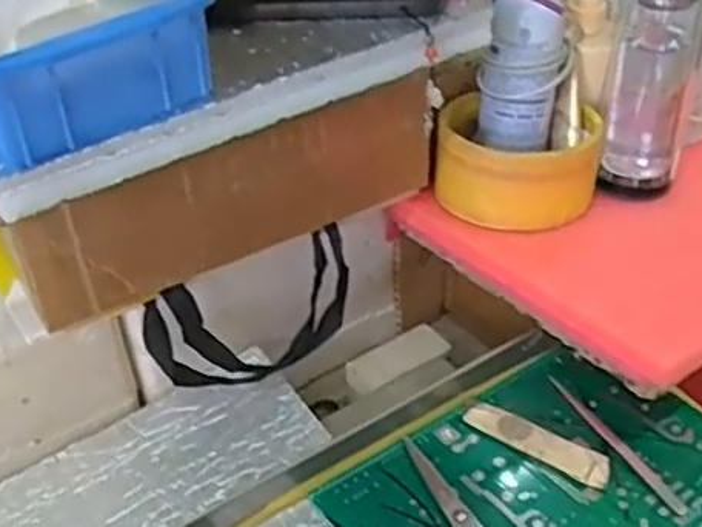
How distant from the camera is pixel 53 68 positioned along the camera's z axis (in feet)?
1.301

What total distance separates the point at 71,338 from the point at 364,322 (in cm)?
26.9

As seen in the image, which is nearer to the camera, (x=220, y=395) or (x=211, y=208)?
(x=211, y=208)

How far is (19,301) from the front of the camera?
580 millimetres

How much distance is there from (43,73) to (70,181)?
6.3 centimetres

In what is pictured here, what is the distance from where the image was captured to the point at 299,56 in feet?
1.653

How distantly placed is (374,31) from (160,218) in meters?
0.176

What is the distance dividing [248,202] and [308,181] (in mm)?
45

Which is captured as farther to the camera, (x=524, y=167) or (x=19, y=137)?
(x=524, y=167)

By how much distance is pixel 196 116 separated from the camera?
46.4cm

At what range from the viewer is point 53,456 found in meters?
0.633

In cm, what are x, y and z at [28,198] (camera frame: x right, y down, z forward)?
(-16.2, -3.3, 43.0)

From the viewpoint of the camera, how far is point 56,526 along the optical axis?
0.595 metres

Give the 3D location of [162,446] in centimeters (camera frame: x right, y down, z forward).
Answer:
(-13.9, 13.5, 63.6)

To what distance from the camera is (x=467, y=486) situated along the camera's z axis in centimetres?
53.8

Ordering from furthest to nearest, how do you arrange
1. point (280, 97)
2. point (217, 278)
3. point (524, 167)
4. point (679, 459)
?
point (217, 278), point (524, 167), point (679, 459), point (280, 97)

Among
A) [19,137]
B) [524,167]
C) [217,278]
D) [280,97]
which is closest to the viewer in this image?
[19,137]

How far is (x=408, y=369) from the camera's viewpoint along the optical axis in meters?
0.696

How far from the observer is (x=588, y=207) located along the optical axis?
0.662m

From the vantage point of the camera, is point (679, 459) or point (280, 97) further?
point (679, 459)

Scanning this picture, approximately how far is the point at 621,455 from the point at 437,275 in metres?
0.287

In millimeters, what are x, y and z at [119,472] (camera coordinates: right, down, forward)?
(-167, 151, 621)

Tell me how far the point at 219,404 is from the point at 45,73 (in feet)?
1.088
